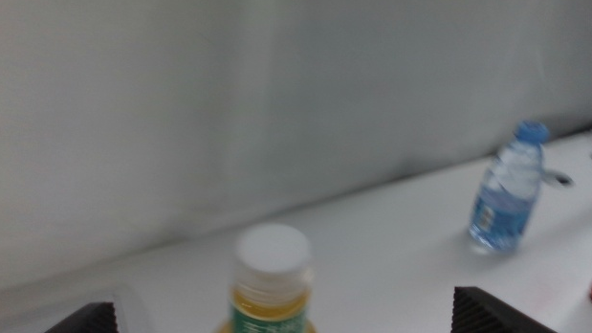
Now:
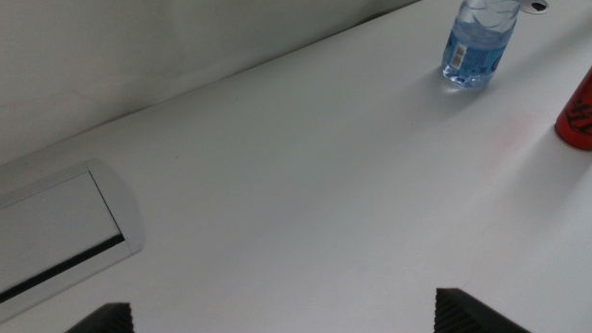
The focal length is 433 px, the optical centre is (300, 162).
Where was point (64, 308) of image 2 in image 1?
out of view
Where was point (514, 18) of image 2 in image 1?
[537, 188]
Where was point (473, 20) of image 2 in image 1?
[500, 188]
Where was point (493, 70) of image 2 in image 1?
[520, 233]
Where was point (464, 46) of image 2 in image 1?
[491, 210]
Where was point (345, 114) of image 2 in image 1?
[373, 264]
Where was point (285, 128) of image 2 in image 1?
[313, 272]
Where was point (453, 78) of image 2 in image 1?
[481, 238]
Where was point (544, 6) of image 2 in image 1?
[567, 180]
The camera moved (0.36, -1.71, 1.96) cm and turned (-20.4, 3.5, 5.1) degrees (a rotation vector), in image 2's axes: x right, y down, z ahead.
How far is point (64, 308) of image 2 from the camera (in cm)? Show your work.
Match in image 1: out of view, so can't triangulate
Depth by eye ~ 36.6 cm
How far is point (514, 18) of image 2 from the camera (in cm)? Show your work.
Match in image 1: (537, 188)
Lens distortion: small
With the camera's turn undone = (537, 188) rotated by (20.4, -3.5, -5.1) degrees = (509, 11)
Shift in y = 11 - 18 = -7 px, too small to triangulate
Depth by eye ~ 44.5 cm
